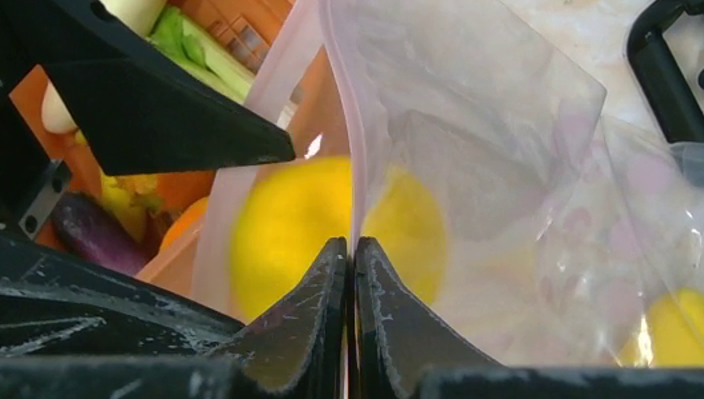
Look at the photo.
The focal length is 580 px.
The picture puts the spot at (395, 58) at a depth of 18.6cm.
Along the optical axis, the spot at (598, 302) is offset behind the spot at (95, 31) by 15.3cm.
The distance of the spot at (15, 207) from the spot at (626, 27) is about 40.7cm.
